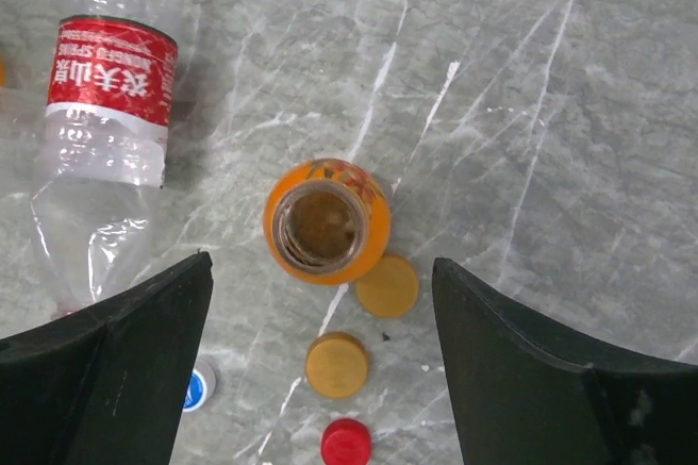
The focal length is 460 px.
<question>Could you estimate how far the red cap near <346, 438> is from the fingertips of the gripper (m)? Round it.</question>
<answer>Something like 0.19 m.</answer>
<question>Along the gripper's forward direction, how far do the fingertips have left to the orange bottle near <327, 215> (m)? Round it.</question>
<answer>Estimated 0.04 m.</answer>
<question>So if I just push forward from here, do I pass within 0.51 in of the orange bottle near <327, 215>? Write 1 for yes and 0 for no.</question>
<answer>0</answer>
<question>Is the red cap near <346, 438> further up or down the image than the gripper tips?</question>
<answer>In the image, the red cap near <346, 438> appears further down.</answer>
